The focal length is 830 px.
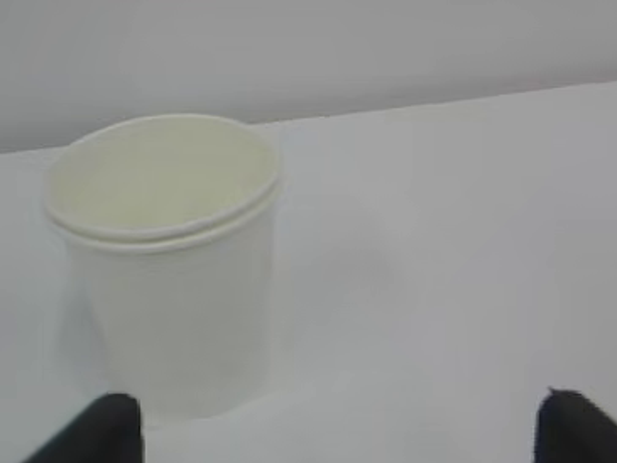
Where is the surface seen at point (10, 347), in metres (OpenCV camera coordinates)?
(-0.110, 0.043, 0.312)

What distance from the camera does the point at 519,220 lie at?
1.215 ft

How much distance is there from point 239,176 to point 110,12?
0.209m

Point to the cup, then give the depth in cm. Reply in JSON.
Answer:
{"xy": [164, 264], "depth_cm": 23.6}

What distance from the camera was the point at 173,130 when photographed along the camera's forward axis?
0.914 feet

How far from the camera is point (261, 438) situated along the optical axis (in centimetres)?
27.1

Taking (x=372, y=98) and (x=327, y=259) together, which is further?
(x=372, y=98)

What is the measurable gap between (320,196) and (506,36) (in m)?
0.166

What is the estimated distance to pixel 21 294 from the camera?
0.339 metres

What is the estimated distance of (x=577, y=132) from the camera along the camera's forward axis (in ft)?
1.422

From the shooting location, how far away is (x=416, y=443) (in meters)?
0.267

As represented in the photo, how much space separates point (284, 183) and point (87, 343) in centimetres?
13.3

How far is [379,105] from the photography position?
489 mm

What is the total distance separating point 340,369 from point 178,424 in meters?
0.060

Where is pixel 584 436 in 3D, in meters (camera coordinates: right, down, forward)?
(0.033, 0.025, 0.100)

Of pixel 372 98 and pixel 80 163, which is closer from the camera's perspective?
pixel 80 163

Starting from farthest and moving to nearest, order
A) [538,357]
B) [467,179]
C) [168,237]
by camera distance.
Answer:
1. [467,179]
2. [538,357]
3. [168,237]

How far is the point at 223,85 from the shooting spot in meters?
0.466
